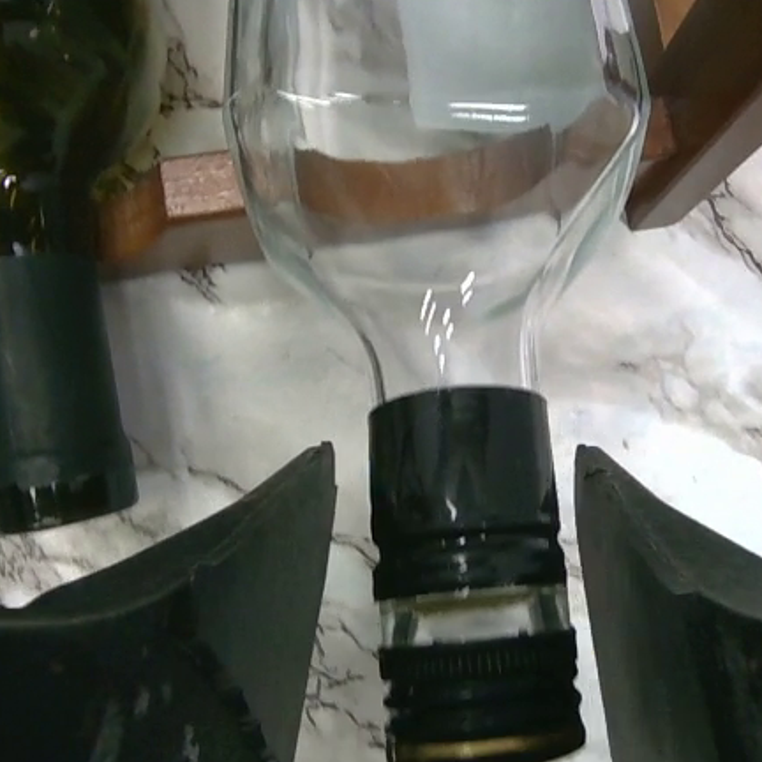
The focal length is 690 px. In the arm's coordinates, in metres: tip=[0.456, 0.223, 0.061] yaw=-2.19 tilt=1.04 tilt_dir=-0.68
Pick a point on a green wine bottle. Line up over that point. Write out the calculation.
Green wine bottle: at (37, 87)
Going straight down, the gripper lands at: (456, 464)
Offset right in the image ~ -0.089 m
Offset up in the image ~ 0.079 m
Image right, in the arm's axes = (cos(yaw), sin(yaw)) = (cos(-2.19), sin(-2.19)) = (-0.580, -0.814)
Image up, in the arm's axes = (-sin(yaw), cos(yaw)) = (0.814, -0.580)
Move = offset right * image right + offset up * image up = -0.089 * (-0.580, -0.814) + 0.079 * (0.814, -0.580) = (0.116, 0.027) m
New position = tip + move = (0.456, 0.223) + (0.116, 0.027) = (0.572, 0.250) m
Length of the move = sqrt(0.116**2 + 0.027**2) = 0.119 m
Lined up before moving (within 0.02 m)? 0.119 >= 0.02, so no
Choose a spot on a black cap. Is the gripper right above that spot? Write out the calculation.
Black cap: at (57, 466)
Going straight down, the gripper lands at: (456, 464)
Offset right in the image ~ -0.086 m
Offset up in the image ~ 0.000 m
Image right, in the arm's axes = (cos(yaw), sin(yaw)) = (cos(-2.19), sin(-2.19)) = (-0.580, -0.814)
Image up, in the arm's axes = (-sin(yaw), cos(yaw)) = (0.814, -0.580)
Move = offset right * image right + offset up * image up = -0.086 * (-0.580, -0.814) + 0.000 * (0.814, -0.580) = (0.050, 0.070) m
New position = tip + move = (0.456, 0.223) + (0.050, 0.070) = (0.506, 0.293) m
Length of the move = sqrt(0.050**2 + 0.070**2) = 0.086 m
Lined up (within 0.02 m)? 0.086 >= 0.02, so no
